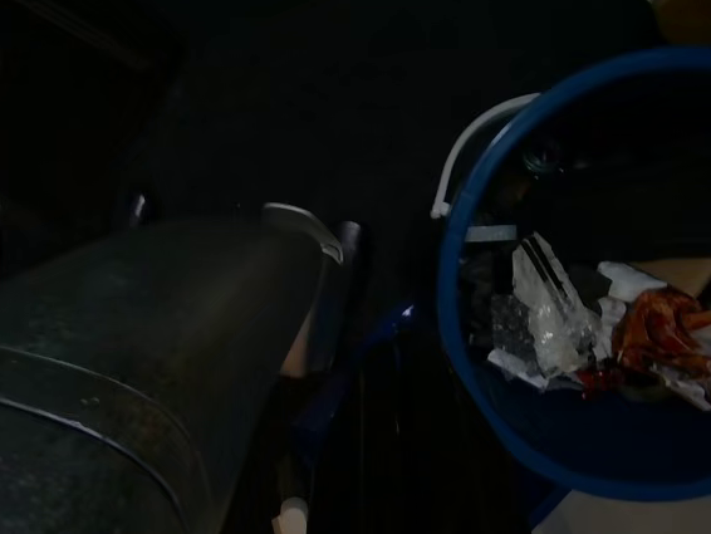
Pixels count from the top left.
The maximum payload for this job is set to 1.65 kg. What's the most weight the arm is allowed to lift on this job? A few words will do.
At most 1.65 kg

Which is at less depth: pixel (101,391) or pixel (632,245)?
pixel (101,391)

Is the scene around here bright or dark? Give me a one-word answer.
Dark

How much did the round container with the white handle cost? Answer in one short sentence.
I can't tell its price from a photo.

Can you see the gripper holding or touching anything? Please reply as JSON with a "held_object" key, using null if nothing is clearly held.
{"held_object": null}

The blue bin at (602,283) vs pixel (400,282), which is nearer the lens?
blue bin at (602,283)

